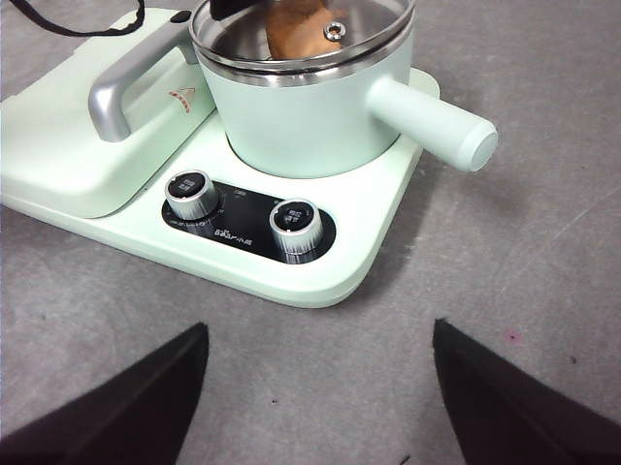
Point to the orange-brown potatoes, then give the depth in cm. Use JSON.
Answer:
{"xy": [292, 29], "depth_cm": 31.2}

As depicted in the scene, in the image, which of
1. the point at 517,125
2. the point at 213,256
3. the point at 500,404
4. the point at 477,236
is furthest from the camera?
the point at 517,125

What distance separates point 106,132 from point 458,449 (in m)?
0.317

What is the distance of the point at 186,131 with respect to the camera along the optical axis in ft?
1.215

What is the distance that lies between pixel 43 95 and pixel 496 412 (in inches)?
17.50

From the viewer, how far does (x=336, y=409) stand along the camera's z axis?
0.276 meters

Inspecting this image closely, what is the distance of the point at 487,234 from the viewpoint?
1.140ft

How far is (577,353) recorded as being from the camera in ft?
0.923

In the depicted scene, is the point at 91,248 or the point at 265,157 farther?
the point at 91,248

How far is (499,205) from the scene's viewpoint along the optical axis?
1.197 feet

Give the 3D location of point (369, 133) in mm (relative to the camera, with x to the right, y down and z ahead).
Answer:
(36, -69, 310)

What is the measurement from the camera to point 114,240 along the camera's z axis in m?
0.331

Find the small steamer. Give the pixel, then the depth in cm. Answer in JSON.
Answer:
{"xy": [306, 110], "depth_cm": 28.3}

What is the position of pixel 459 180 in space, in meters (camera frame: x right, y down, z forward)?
(0.125, -0.045, 0.388)

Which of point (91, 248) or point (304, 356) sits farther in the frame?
point (91, 248)

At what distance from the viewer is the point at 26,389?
30.8cm

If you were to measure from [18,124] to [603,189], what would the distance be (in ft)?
1.599

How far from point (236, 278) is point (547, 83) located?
386 millimetres

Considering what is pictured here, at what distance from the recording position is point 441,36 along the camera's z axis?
0.542m
